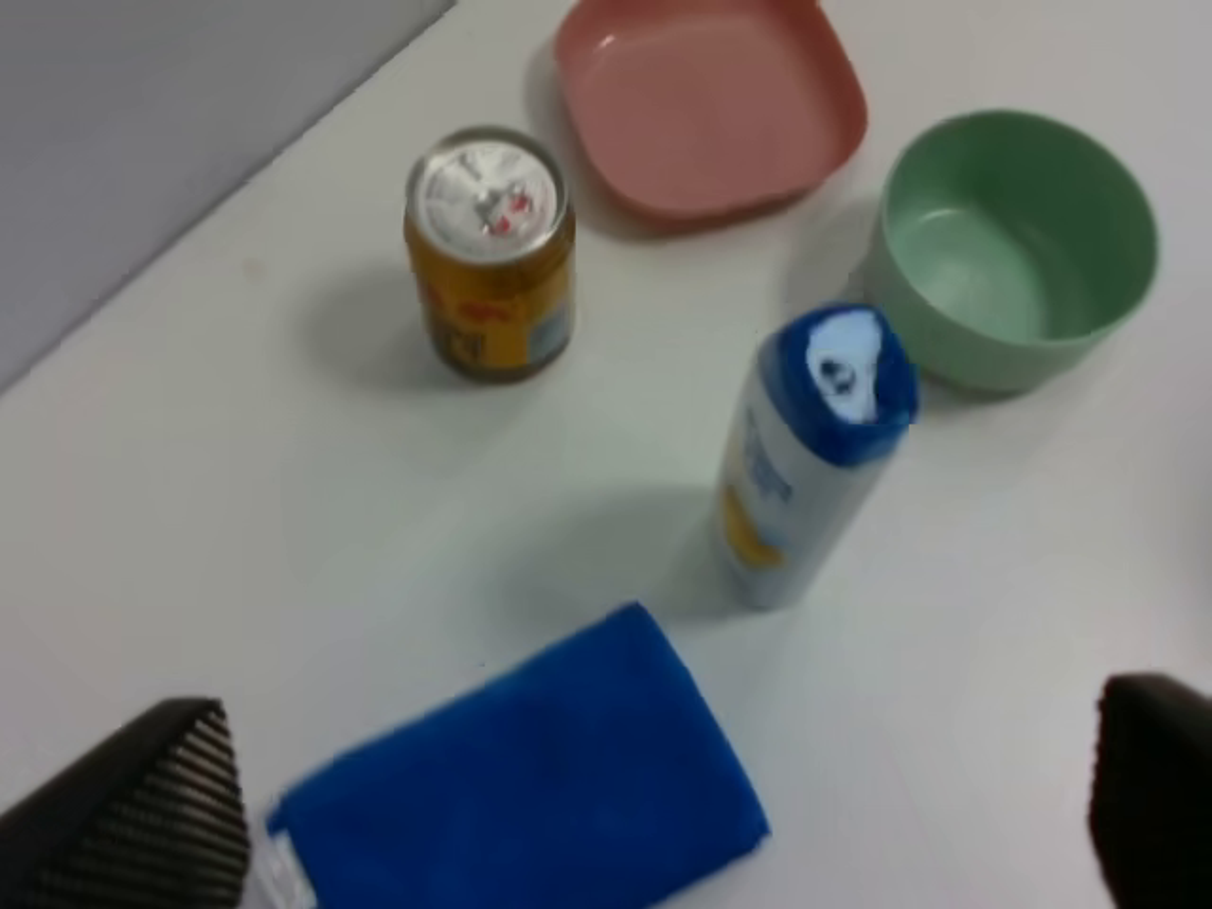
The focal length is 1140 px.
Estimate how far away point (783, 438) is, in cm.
33.0
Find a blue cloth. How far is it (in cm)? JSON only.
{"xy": [533, 777], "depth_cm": 38.5}
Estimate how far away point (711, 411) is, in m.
0.497
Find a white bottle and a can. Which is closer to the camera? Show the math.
White bottle: pixel (813, 464), depth: about 33.0 cm
Can: pixel (489, 256), depth: about 40.6 cm
Comparison: 33.0 < 40.6
Closer: white bottle
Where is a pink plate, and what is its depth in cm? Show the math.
Position in the image: (711, 99)
Opposite edges: (567, 114), (866, 114)
Size in pixels = 866 - 567 = 299 px
Physical size: about 14.4 cm
Distance from the camera = focal length * physical size / size in pixels = 1140 * 14.4 / 299 = 54.9 cm
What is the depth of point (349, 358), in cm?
49.7
